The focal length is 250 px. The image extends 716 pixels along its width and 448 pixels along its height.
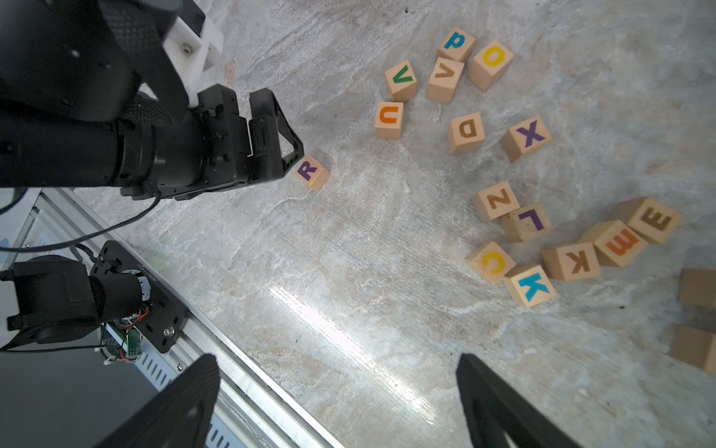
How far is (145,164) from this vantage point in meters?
0.156

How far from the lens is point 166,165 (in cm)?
16.7

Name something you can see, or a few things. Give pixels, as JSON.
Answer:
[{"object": "brown-lettered block", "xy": [655, 219]}]

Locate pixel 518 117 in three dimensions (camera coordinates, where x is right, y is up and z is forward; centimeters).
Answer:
(20.0, 11.3, 28.5)

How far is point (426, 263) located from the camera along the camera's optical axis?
0.970 ft

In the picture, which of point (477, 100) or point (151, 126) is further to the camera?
point (477, 100)

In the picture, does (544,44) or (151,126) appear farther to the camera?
(544,44)

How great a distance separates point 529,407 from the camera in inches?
2.60

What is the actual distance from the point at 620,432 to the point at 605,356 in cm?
6.4

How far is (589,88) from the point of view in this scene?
27.0cm

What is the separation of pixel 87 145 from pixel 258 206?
0.230 metres

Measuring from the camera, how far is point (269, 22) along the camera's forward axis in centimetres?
38.3

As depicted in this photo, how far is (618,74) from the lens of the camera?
265 mm

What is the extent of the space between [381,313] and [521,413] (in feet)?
0.806

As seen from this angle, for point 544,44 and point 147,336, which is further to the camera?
point 147,336

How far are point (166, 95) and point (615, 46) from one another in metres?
0.423

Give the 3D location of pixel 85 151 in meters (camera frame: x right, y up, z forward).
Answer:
(-0.133, 0.035, 0.130)

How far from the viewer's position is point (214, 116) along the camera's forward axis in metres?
0.185
